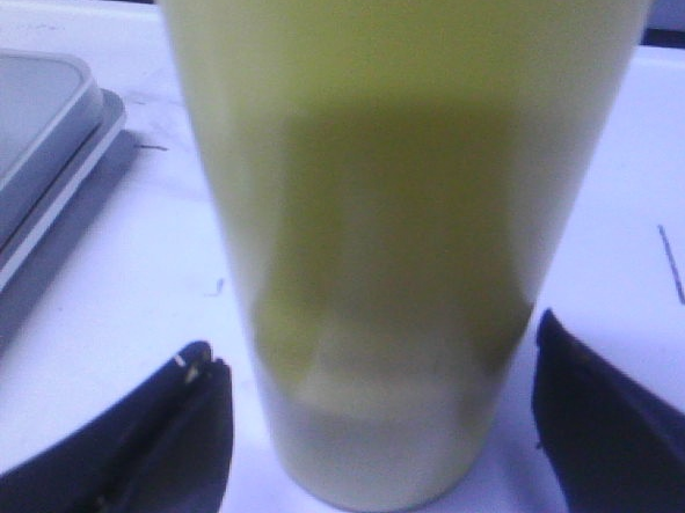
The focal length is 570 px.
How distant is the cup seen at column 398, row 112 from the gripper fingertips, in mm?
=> I estimate 65 millimetres.
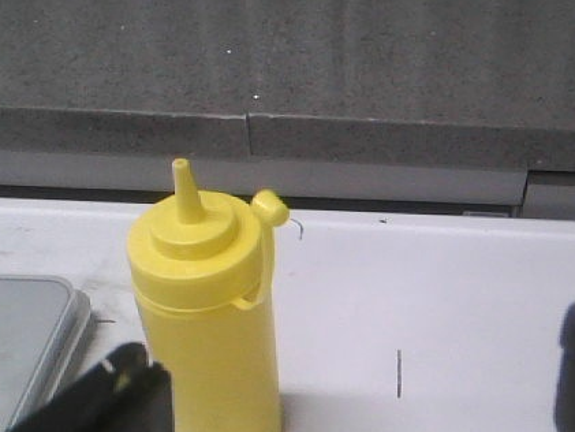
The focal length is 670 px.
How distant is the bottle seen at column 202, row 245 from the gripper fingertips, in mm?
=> I estimate 178 millimetres.
